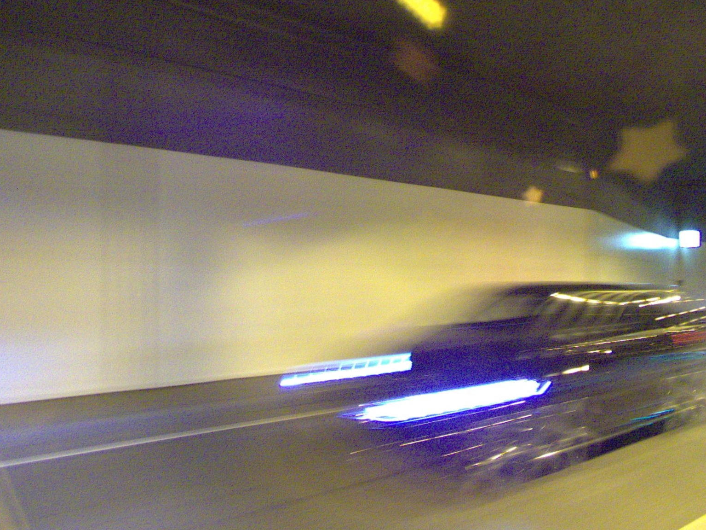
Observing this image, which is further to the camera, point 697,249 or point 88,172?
point 697,249

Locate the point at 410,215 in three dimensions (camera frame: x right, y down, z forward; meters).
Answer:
(0.94, -0.78, 7.46)

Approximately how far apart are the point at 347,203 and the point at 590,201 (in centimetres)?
657

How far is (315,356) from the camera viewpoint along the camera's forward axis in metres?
6.43

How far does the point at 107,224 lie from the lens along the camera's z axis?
5046 millimetres

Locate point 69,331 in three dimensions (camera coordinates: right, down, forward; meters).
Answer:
(-3.07, 0.69, 4.83)

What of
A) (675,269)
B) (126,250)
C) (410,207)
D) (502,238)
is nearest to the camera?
(126,250)

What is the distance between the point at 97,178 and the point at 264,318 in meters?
2.55

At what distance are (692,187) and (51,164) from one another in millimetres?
22770

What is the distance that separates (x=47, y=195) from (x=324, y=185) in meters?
3.43

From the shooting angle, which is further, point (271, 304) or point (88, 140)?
point (271, 304)

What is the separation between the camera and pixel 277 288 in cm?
618

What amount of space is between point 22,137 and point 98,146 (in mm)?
694

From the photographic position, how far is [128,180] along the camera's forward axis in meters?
5.18

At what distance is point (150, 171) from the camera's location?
208 inches

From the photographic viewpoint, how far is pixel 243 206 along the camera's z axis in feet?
19.6

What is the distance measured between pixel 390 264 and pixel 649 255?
1308 cm

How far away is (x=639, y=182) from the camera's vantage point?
14.6 metres

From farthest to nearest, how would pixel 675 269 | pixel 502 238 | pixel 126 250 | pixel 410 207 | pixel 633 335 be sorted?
pixel 675 269 → pixel 502 238 → pixel 410 207 → pixel 126 250 → pixel 633 335

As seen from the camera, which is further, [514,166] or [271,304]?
[514,166]

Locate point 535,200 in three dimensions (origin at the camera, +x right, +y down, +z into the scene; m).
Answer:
(3.66, -1.25, 9.21)

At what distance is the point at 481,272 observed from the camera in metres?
8.39

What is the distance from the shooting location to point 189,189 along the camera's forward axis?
5571 millimetres
